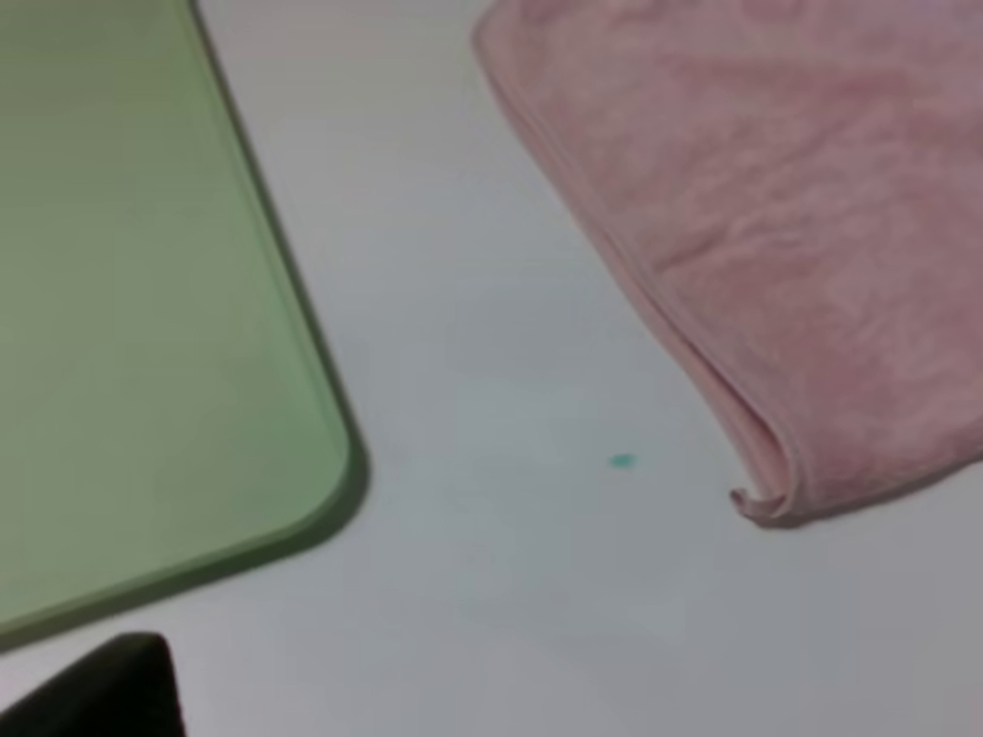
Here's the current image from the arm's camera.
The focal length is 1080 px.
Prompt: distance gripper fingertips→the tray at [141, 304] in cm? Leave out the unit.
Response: 37.2

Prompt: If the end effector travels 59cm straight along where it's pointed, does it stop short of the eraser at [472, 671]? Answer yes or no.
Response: no eraser in view

